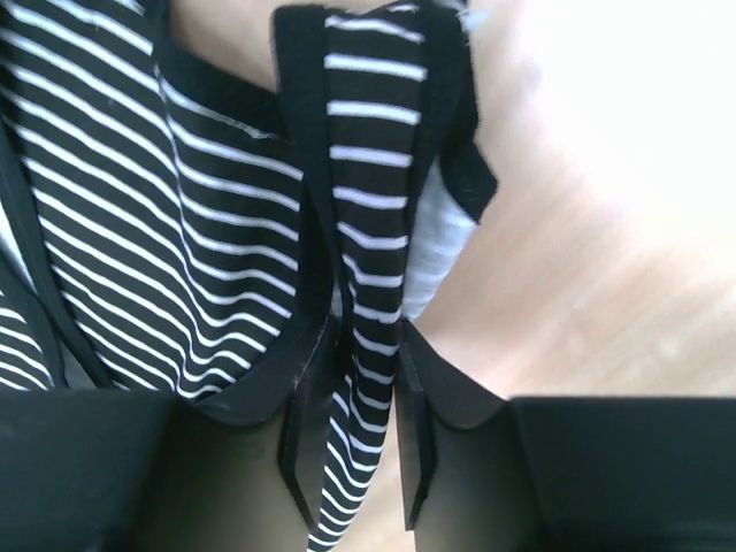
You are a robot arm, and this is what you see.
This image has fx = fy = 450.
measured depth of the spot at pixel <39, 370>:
18.0 centimeters
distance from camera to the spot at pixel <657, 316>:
13.2 centimeters
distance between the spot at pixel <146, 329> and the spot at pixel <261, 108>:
9.6 centimeters
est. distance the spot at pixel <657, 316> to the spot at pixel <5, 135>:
20.2 centimeters
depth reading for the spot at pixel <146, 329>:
16.7 centimeters
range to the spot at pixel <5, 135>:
13.4 centimeters
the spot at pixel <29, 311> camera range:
16.3 centimeters
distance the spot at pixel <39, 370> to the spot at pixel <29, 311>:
3.2 centimeters
